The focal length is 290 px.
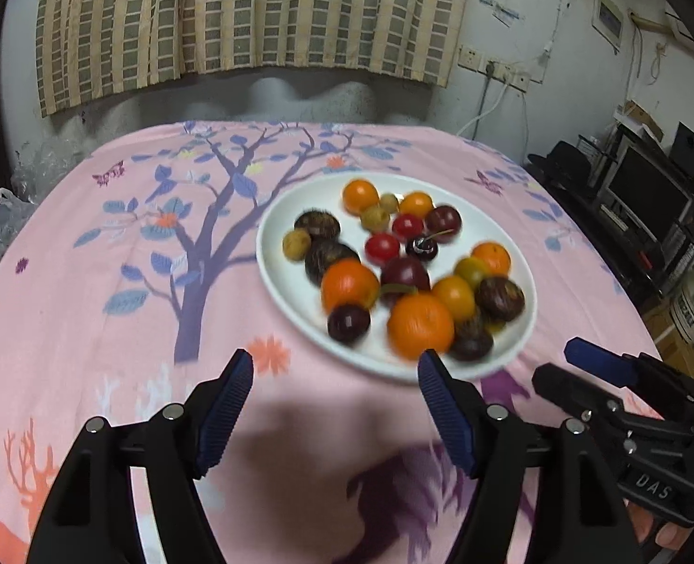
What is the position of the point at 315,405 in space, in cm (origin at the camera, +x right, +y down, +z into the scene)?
(-2.0, 7.9, 17.2)

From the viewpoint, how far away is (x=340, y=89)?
0.799 meters

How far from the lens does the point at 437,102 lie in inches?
33.99

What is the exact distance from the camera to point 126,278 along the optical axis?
211 mm

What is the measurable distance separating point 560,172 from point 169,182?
122.0cm

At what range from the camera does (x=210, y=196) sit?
1.024 ft

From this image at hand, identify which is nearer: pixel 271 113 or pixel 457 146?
pixel 457 146

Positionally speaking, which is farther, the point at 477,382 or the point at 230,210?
the point at 230,210

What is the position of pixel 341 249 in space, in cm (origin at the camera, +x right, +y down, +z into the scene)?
(-0.4, -2.6, 23.1)

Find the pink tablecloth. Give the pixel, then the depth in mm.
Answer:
(103, 329), 173 mm

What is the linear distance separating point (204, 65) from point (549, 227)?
84.4cm

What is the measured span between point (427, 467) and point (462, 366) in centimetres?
7.2

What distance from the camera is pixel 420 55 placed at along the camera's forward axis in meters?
0.643

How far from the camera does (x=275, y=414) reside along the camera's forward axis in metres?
0.163

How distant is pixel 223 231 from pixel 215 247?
2.5cm

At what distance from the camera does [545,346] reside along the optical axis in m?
0.213

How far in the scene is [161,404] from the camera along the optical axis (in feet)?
0.494

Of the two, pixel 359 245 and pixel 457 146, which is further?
pixel 457 146
